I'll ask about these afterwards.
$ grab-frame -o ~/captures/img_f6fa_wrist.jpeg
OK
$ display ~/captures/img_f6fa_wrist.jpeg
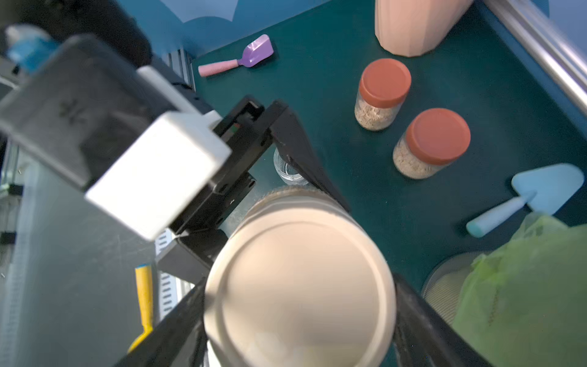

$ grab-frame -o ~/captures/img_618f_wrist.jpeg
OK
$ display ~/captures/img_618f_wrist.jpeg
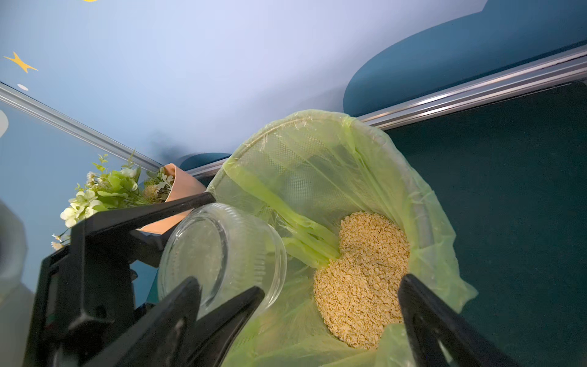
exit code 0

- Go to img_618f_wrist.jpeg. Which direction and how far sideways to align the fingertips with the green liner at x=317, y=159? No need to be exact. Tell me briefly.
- Around 3 centimetres right.
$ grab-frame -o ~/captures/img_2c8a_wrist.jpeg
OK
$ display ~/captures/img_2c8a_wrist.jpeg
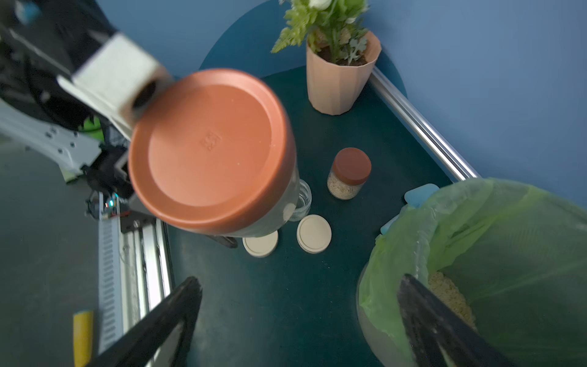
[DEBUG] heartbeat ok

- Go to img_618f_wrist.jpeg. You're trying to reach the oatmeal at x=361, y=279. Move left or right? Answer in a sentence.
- That's right.
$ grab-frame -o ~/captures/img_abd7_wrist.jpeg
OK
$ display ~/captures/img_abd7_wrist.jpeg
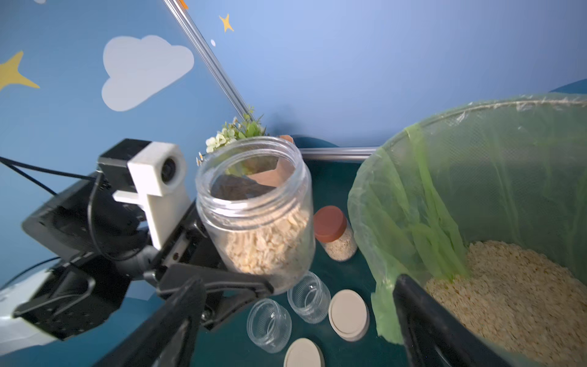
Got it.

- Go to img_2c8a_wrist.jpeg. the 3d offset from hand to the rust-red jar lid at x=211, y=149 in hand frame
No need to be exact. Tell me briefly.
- Approximately 4 centimetres left, 6 centimetres up and 2 centimetres forward.
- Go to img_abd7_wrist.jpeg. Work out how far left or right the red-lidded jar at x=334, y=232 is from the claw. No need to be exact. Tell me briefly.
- 9 centimetres right, roughly.
